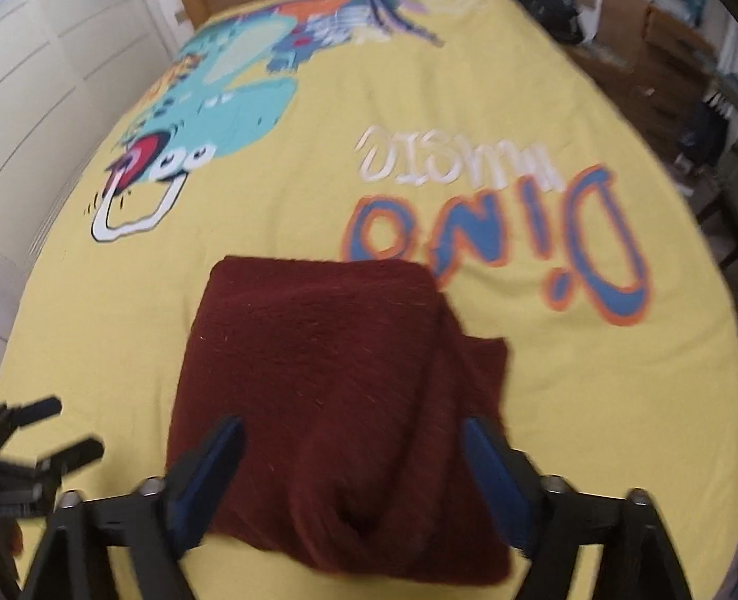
* **the spot at pixel <510, 306> distance to camera (inches):** 11
* **the spot at pixel <568, 248> distance to camera (inches):** 12
* **the spot at pixel <582, 156> distance to camera (inches):** 15
* **the spot at pixel <448, 197> distance to camera (inches):** 14
* **the spot at pixel <148, 331> distance to camera (inches):** 13
* **the spot at pixel <273, 457> distance to camera (inches):** 7
* **range the spot at pixel <177, 447> to the spot at pixel <273, 457> (inches):** 3
* **est. distance the spot at pixel <582, 156> to the spot at pixel <148, 331> (inches):** 25
